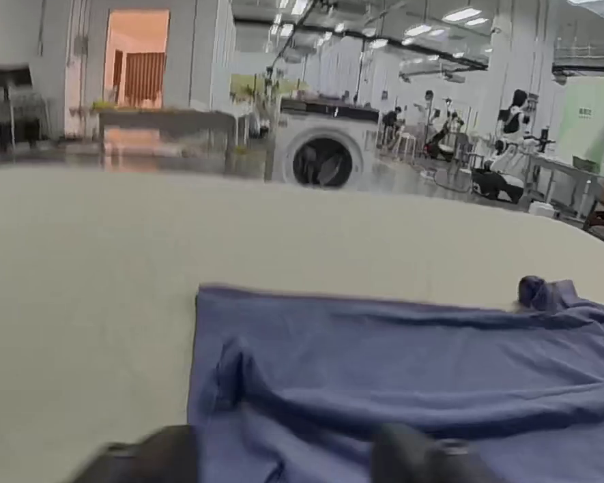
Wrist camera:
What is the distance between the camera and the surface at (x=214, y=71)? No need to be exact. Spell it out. twenty-one feet
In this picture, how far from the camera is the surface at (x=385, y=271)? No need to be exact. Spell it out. two feet
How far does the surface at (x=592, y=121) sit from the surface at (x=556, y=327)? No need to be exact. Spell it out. nineteen feet
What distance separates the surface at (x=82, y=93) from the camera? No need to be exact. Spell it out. twenty feet
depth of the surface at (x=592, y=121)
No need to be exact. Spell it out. fourteen feet
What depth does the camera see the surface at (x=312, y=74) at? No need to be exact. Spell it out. twenty-six feet
